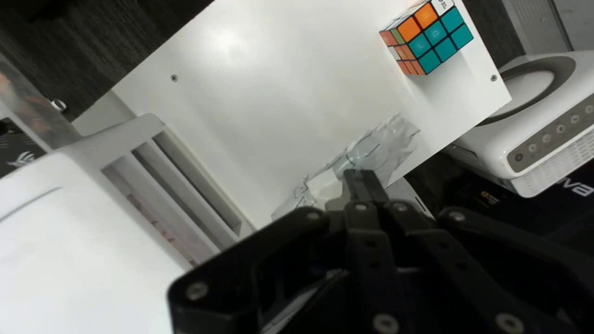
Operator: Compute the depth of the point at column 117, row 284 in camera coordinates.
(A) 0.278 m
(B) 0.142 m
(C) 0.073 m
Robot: (A)
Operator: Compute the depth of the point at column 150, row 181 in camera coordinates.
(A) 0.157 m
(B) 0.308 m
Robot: (B)
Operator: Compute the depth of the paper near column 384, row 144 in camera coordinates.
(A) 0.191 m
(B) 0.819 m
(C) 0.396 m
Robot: (A)
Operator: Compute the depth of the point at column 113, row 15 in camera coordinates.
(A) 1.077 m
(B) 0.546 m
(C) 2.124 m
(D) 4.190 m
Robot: (A)
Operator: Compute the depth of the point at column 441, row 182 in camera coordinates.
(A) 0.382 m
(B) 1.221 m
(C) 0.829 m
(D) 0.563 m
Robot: (B)
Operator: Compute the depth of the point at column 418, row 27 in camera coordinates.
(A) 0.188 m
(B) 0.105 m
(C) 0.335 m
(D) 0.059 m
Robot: (C)
